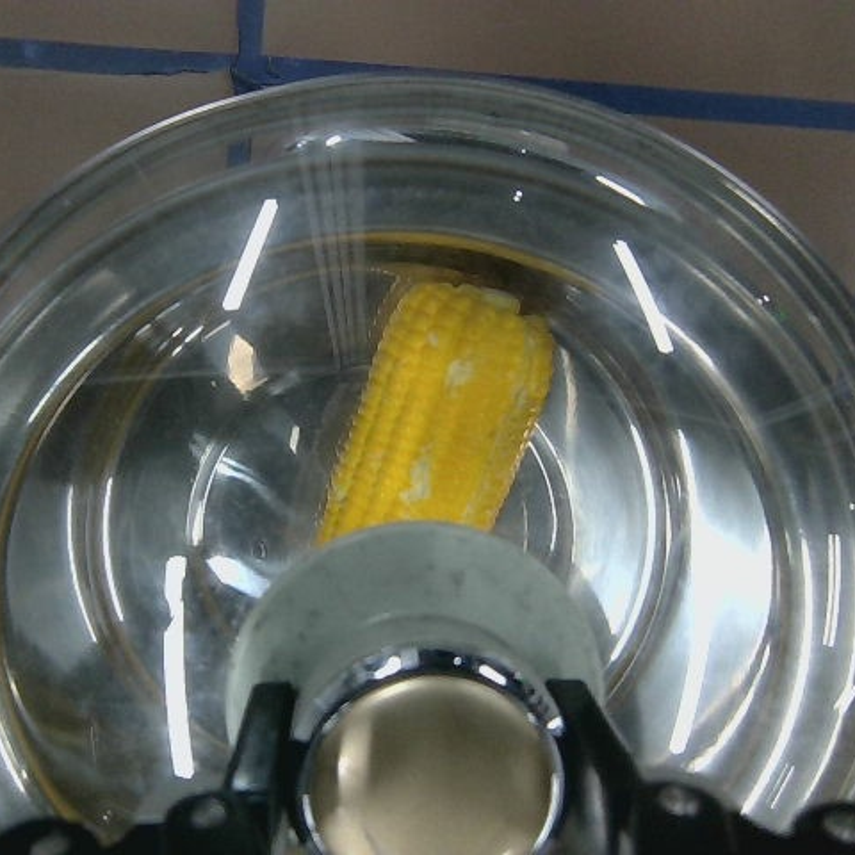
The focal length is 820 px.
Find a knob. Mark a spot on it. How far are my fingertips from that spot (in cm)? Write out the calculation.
Where the fingertips would meet: pixel (419, 731), depth ~ 16.0 cm
Knob: pixel (431, 757), depth ~ 12.8 cm
Forward = object depth - fingertip depth = 12.8 - 16.0 = -3.2 cm
Right of the fingertips ~ 0.0 cm
Down from the fingertips ~ -0.8 cm
Total distance = sqrt(forward**2 + right**2 + down**2) = sqrt((-3.2)**2 + 0.0**2 + (-0.8)**2) = 3.3 cm
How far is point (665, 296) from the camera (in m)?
0.20
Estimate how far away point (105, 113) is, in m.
0.30
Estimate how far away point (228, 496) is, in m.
0.28
